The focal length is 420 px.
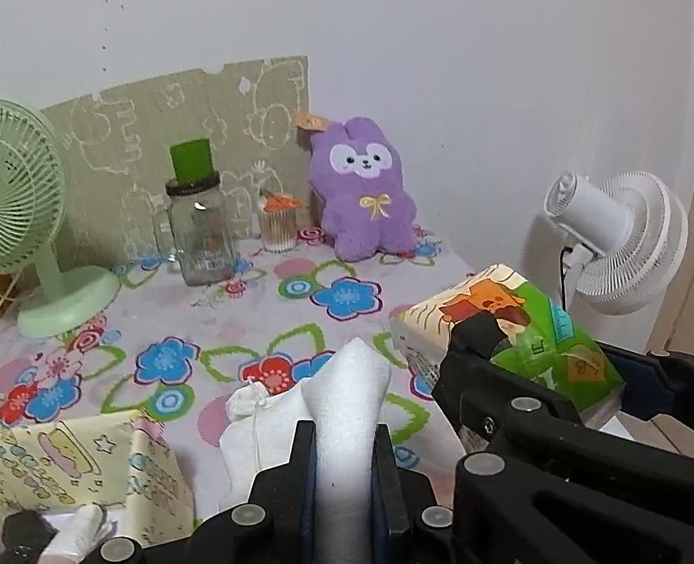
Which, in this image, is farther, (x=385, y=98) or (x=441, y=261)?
(x=385, y=98)

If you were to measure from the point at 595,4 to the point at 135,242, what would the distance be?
996 mm

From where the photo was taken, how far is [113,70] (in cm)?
49.8

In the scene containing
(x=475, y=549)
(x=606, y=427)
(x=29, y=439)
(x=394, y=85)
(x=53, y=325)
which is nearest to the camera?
(x=475, y=549)

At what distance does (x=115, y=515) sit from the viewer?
23.4cm

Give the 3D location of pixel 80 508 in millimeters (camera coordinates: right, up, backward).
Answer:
(-188, -154, -222)

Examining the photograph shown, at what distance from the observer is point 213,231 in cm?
51.9

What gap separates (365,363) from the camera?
112 mm

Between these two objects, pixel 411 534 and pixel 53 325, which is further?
pixel 53 325

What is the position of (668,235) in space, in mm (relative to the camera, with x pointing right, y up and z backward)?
(540, 93, -561)

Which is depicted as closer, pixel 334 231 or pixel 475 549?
pixel 475 549

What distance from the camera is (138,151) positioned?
0.57 meters

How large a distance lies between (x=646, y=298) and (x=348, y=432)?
727 mm

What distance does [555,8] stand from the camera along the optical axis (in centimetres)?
61.5

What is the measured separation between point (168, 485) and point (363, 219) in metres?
0.43

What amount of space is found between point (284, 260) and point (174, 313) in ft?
0.57

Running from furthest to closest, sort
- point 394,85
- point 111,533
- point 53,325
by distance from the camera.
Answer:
point 394,85, point 53,325, point 111,533

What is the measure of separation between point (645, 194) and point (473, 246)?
0.36m

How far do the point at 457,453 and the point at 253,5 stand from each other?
2.034 feet

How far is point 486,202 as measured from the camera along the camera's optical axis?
0.78 metres

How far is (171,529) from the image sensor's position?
0.19 meters

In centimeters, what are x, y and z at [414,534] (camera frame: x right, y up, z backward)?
(1.2, -4.5, -6.6)

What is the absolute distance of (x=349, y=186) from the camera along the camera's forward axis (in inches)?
22.46
